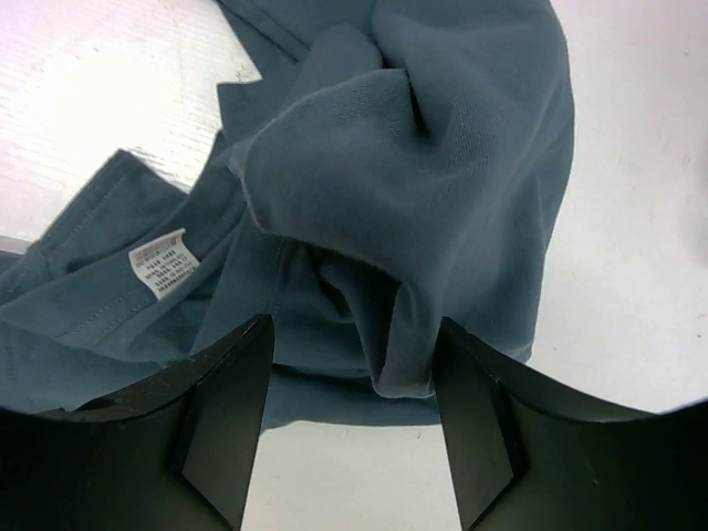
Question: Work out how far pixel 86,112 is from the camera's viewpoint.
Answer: 22 centimetres

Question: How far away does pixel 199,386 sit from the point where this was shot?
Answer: 8 centimetres

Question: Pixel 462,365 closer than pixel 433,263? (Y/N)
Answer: Y

